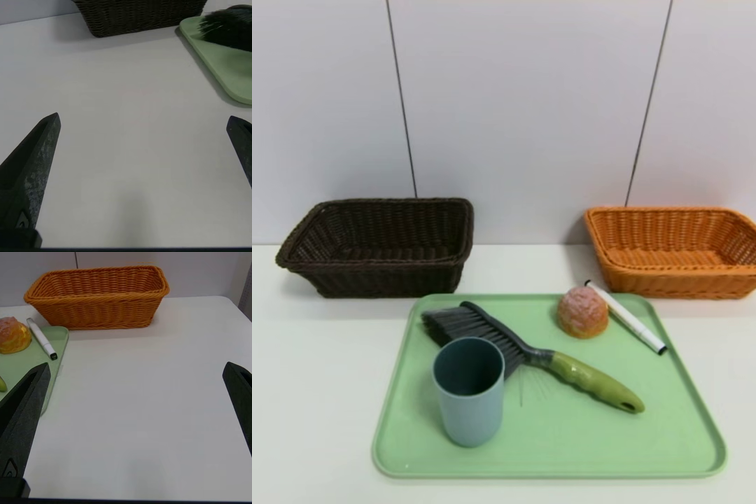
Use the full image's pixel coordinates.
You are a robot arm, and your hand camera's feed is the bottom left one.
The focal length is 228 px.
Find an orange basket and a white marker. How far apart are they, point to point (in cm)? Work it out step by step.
Orange basket: pixel (100, 295), depth ≈ 42.7 cm
White marker: pixel (41, 338), depth ≈ 44.7 cm
Offset across the image ≈ 14.0 cm
Depth offset = 44.7 − 42.7 = 2.0 cm
Total distance = √(offset across the image² + depth offset²) = √(14.0² + 2.0²) = 14.1 cm
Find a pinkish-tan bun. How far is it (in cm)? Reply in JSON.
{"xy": [10, 335], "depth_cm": 42.8}
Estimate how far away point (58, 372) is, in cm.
40.1
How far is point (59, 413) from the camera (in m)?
0.330
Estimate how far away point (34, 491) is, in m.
0.247
